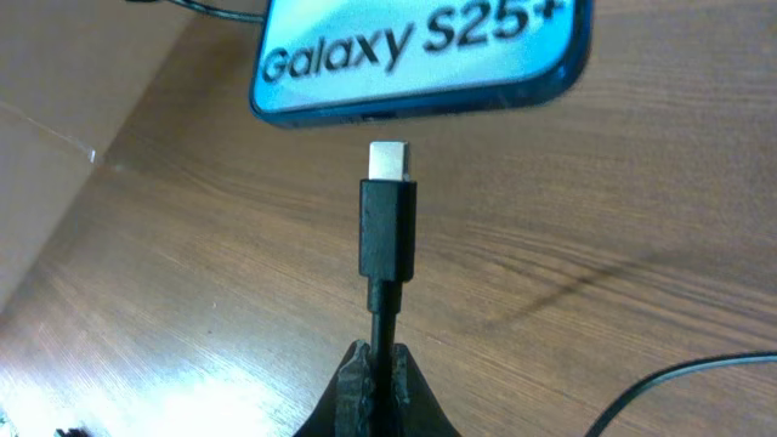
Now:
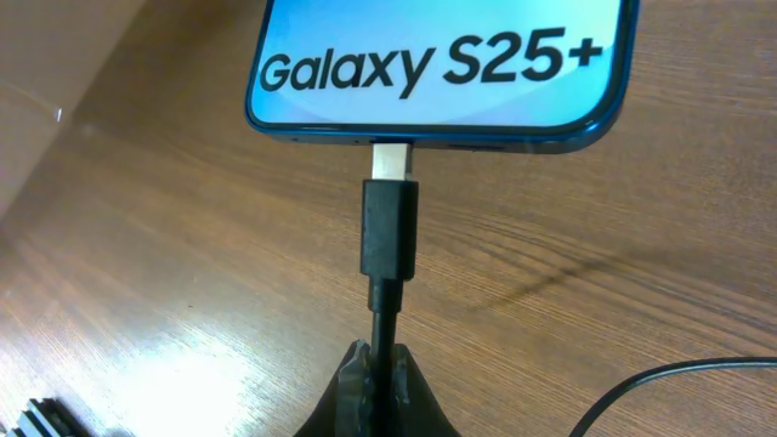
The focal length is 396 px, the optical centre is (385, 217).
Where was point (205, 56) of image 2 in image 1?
[225, 93]
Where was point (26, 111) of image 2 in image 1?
[63, 153]
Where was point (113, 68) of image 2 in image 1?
[141, 110]
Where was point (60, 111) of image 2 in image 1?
[93, 152]
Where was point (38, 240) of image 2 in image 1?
[69, 274]
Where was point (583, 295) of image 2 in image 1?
[603, 304]
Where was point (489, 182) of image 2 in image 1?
[500, 195]
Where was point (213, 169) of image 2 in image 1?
[231, 198]
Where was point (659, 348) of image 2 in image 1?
[689, 358]
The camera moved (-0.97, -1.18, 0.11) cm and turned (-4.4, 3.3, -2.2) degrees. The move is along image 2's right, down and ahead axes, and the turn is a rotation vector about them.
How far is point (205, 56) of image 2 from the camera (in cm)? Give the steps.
In image 1: (225, 93)
Lens distortion: small
Without the rotation = (225, 93) rotated by (4.4, -3.3, 2.2) degrees = (199, 48)
Disparity in y = 48 − 56 = -8 px, too small to triangulate
Depth by eye ≈ 60.3 cm
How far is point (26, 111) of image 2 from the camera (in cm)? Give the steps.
In image 1: (63, 153)
Lens distortion: small
Without the rotation = (63, 153) rotated by (4.4, -3.3, 2.2) degrees = (21, 103)
Disparity in y = 103 − 111 = -8 px, too small to triangulate
Depth by eye ≈ 65.0 cm
